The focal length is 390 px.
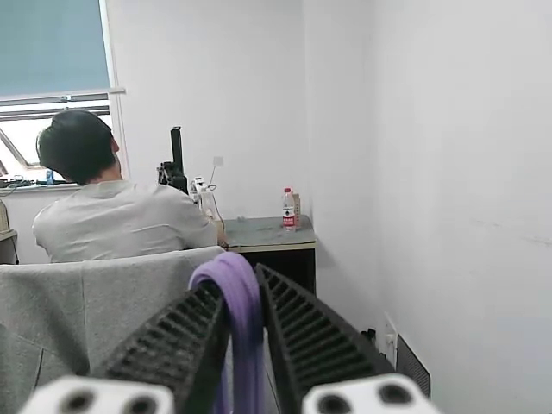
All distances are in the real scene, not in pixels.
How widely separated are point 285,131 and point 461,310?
1343 mm

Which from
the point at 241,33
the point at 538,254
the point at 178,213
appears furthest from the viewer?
the point at 241,33

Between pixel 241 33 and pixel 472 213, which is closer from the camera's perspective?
pixel 472 213

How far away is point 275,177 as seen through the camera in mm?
2133

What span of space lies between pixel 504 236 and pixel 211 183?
1596 mm

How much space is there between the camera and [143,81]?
214.7cm

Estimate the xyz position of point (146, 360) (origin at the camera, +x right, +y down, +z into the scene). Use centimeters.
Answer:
(-2.9, 3.7, 9.2)

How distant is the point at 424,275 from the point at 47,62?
2202 millimetres

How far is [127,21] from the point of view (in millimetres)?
2107

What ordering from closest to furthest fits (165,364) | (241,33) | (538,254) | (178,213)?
(165,364) < (538,254) < (178,213) < (241,33)

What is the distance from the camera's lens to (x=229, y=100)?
6.953 feet

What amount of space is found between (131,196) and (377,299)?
1.202 meters

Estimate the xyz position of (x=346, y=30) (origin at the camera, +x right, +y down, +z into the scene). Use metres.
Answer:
(0.329, -0.752, 1.706)

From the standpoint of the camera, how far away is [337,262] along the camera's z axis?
73.12 inches

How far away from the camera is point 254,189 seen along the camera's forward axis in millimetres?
2150

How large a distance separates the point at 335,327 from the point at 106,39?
2387mm

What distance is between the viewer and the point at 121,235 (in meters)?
0.938

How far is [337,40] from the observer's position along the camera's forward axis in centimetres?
173.8

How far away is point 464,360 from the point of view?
1.005 metres

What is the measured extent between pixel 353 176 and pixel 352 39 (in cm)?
59.4

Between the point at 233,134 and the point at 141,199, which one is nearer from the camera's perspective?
the point at 141,199

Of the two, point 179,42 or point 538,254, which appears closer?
point 538,254

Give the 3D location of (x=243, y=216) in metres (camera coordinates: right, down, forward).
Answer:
(-0.151, 0.077, 2.175)
